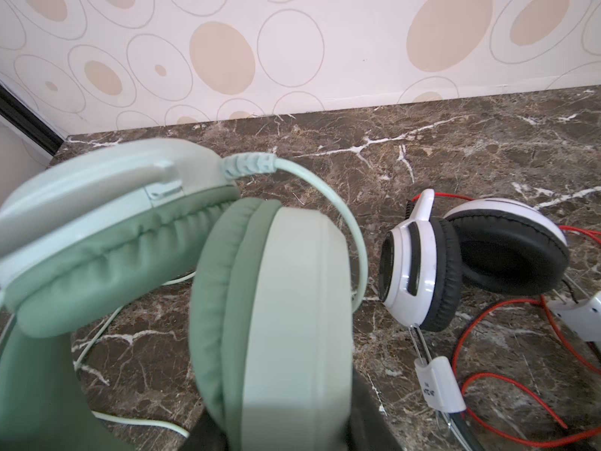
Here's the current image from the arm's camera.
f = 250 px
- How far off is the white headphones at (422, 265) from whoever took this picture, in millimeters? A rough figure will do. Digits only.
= 209
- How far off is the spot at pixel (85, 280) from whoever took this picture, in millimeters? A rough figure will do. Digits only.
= 86
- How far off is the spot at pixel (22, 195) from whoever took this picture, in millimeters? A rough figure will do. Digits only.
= 83
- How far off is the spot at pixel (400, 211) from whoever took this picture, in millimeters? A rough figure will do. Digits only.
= 343
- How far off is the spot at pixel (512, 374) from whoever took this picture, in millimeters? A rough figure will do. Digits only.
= 248
